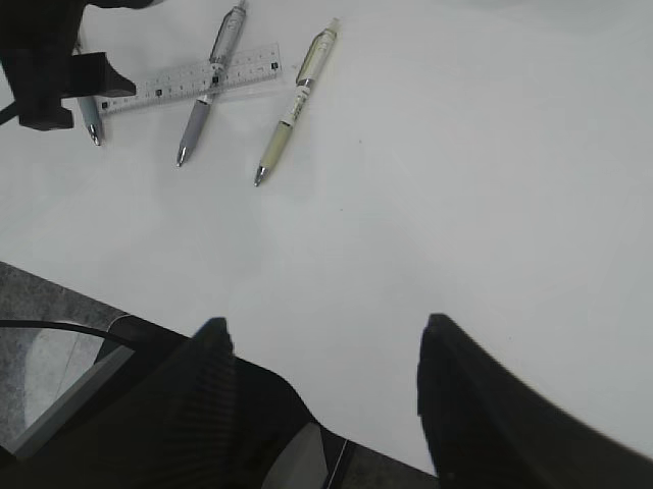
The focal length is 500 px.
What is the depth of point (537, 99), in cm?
38.5
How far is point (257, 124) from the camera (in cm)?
40.5
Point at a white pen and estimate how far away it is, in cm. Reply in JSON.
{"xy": [322, 43], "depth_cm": 39.7}
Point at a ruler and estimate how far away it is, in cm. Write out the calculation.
Position in the image: (257, 65)
Edges: (98, 103), (280, 60)
Span in the image = sqrt((280 - 98)^2 + (103 - 60)^2) = 187 px
Physical span: about 15.7 cm
Distance = focal length * physical span / span in the image = 500 * 15.7 / 187 = 42.0 cm
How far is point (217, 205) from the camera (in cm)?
40.2
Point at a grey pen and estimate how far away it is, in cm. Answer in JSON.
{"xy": [235, 19], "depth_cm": 40.8}
